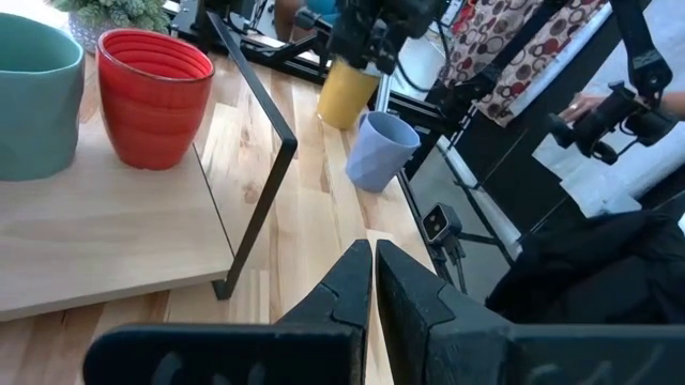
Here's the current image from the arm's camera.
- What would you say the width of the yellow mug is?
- Approx. 84 millimetres.
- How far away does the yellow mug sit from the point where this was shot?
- Approx. 614 millimetres.
